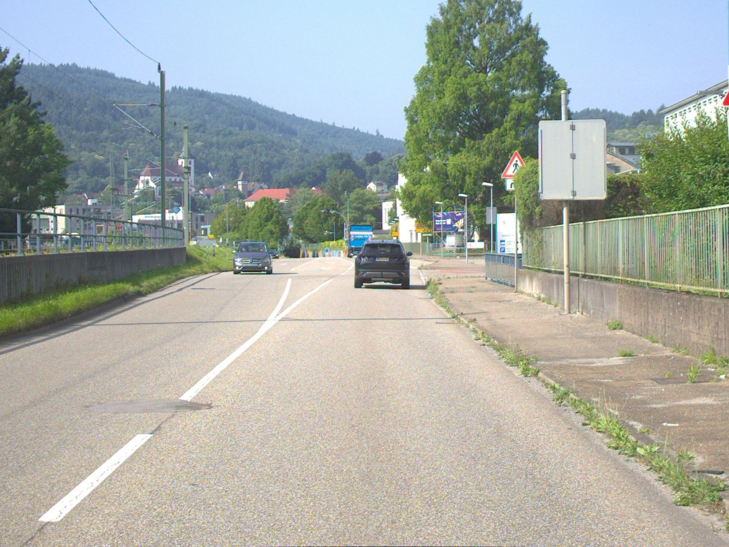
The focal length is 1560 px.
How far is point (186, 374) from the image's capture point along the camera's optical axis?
1832 cm

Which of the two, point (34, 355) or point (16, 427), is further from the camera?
point (34, 355)

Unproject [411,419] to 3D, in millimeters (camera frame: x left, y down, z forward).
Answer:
(-420, 1289, 13886)

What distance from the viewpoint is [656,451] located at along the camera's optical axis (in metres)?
11.2

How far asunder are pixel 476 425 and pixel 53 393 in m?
5.02

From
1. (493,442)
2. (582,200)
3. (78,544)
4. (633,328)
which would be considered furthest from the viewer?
(582,200)

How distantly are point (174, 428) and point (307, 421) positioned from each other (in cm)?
124

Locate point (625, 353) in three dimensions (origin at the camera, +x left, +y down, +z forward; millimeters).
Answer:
(-3495, 1061, 20842)

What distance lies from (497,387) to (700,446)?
224 inches

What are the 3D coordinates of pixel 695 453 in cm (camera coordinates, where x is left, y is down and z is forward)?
(-233, 126, 1098)

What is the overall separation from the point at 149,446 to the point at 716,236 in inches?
383

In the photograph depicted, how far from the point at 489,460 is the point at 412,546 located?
3266mm

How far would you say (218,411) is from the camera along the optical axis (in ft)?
47.4

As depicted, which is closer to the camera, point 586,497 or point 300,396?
point 586,497

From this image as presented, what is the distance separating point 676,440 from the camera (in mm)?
11747

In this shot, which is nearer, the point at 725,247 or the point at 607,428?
the point at 607,428

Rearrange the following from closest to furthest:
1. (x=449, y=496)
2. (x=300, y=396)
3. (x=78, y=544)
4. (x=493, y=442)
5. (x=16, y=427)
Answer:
(x=78, y=544), (x=449, y=496), (x=493, y=442), (x=16, y=427), (x=300, y=396)

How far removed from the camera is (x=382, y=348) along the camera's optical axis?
76.9 feet

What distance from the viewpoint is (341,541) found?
818cm

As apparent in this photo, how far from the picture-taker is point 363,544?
8078mm

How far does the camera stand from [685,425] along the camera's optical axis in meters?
12.9

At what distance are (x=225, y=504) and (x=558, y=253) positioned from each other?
28.8 meters

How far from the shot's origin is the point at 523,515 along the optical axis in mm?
9062
